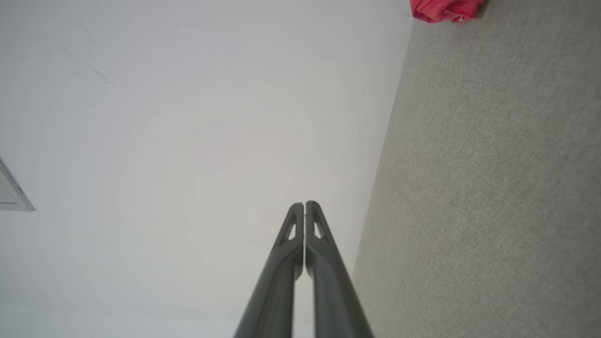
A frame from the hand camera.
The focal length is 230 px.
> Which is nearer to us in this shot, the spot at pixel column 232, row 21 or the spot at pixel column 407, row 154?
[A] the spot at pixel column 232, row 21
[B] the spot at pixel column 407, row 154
[B]
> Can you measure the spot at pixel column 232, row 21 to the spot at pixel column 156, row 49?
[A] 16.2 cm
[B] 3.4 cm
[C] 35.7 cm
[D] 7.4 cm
[A]
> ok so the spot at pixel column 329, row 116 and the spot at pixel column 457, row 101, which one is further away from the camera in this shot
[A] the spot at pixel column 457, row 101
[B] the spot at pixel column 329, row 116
[B]
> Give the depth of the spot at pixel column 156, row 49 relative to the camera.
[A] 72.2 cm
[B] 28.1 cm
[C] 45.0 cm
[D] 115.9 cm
[C]
